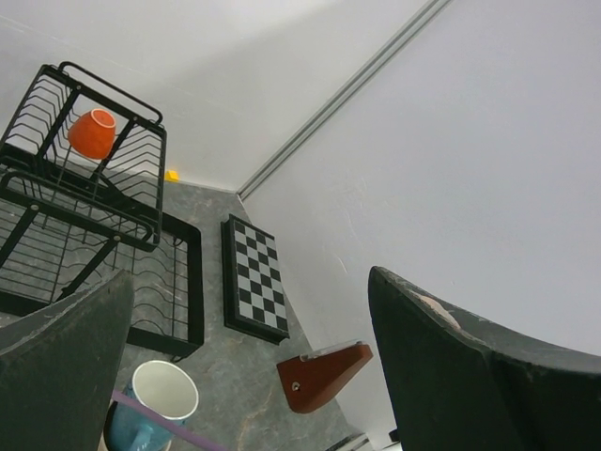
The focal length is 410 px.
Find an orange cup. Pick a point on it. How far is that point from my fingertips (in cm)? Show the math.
Where the fingertips would meet: pixel (248, 277), depth ≈ 14.9 cm
Orange cup: pixel (91, 133), depth ≈ 57.9 cm
Ahead = object depth − fingertip depth = 57.9 − 14.9 = 43.0 cm
Right of the fingertips ≈ -23.1 cm
Down from the fingertips ≈ -15.2 cm
Straight-line distance = √(ahead² + right² + down²) = √(43.0² + (-23.1)² + (-15.2)²) = 51.1 cm
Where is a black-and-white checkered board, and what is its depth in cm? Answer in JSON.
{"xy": [254, 291], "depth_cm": 93.6}
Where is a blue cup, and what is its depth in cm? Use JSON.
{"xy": [161, 387], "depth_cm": 49.2}
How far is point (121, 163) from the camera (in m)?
0.928
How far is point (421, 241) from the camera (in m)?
0.898
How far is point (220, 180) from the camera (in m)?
1.168
